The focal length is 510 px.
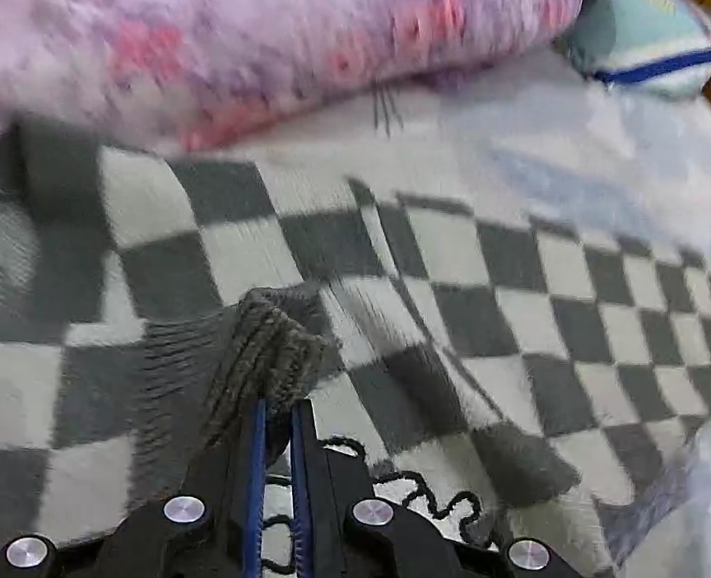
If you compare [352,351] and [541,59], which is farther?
[541,59]

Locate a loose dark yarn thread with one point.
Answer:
[433, 499]

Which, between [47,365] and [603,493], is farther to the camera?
[603,493]

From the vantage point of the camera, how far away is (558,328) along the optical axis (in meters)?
0.271

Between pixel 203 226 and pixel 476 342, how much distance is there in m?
0.146

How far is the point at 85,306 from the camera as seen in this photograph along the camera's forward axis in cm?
19.7

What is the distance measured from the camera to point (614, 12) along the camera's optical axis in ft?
1.617

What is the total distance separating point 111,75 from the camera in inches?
8.79

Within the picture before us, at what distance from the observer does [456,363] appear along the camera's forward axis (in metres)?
0.233

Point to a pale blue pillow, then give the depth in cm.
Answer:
(654, 41), 49.1 cm

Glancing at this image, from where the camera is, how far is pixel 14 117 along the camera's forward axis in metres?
0.210

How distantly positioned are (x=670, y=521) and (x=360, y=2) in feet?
1.117

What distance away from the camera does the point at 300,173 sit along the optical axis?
271mm

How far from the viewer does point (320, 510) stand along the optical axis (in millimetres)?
81

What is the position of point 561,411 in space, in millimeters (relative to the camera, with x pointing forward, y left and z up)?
(244, -109, -63)

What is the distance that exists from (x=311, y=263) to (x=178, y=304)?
6.7cm

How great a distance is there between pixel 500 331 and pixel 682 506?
0.535 feet

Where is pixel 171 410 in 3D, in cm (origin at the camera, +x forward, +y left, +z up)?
(17.7, 6.8, -4.6)

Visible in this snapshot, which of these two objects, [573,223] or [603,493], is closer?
[603,493]
